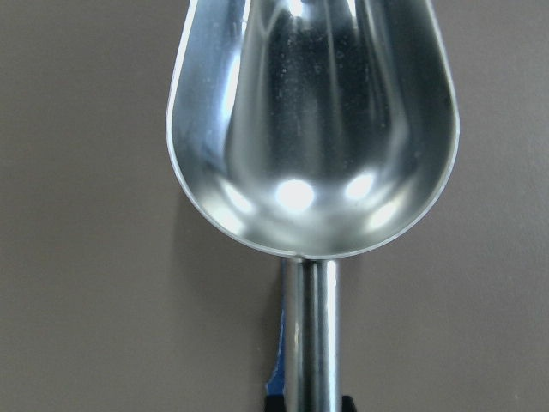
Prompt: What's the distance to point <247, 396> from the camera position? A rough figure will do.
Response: Roughly 21 cm from the viewpoint.

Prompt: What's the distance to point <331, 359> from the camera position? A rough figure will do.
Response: Roughly 14 cm from the viewpoint.

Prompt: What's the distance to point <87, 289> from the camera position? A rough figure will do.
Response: Roughly 21 cm from the viewpoint.

